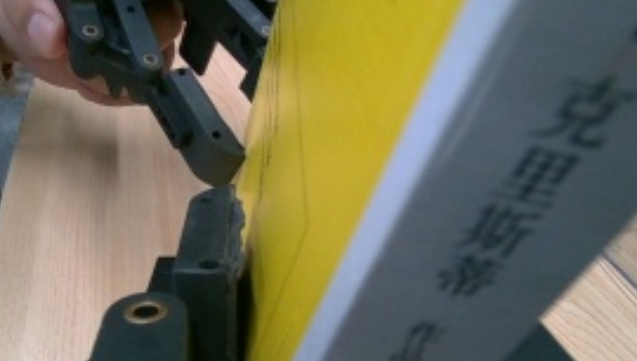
Q1. Does the camera see point x=74, y=5 at a greater distance than the yellow cover seen at x=338, y=109? (yes/no)
A1. Yes.

Q2. Pick the farther one: point x=310, y=43 or point x=50, y=359.
A2. Point x=50, y=359.

Q3. Can you tell how far point x=147, y=1 is from the camera?
A3. About 8.5 inches.

Q4. hey which is further back, point x=204, y=277 or point x=593, y=296
A4. Point x=593, y=296.

Q5. Report the depth value at point x=104, y=64.
A5. About 6.8 inches.

Q6. What's the straight distance from the yellow cover seen at x=338, y=109 over to point x=593, y=296?
A6. About 10.6 inches.

